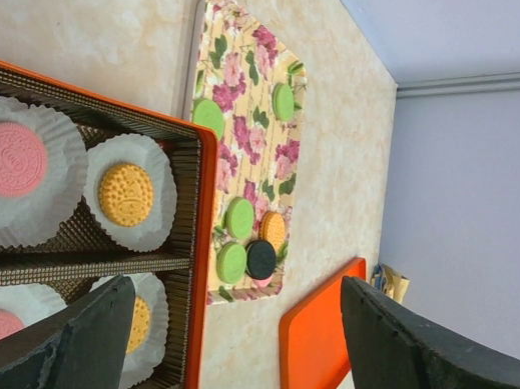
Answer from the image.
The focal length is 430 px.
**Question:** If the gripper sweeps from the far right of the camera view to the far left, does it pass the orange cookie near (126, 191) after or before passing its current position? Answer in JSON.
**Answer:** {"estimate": "after"}

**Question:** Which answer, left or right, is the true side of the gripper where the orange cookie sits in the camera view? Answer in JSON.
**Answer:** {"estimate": "left"}

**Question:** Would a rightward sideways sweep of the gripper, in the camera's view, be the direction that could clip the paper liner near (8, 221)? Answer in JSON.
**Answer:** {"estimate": "no"}

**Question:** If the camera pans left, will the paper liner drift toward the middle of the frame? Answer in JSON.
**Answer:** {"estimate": "yes"}

